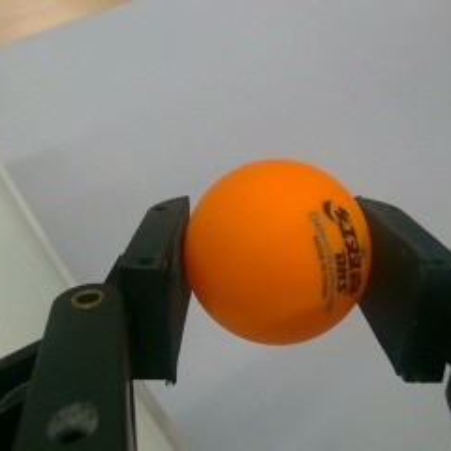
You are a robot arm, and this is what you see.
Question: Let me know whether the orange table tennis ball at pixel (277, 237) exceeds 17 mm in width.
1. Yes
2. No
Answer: 1

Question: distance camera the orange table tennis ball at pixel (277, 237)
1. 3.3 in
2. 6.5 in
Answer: 1

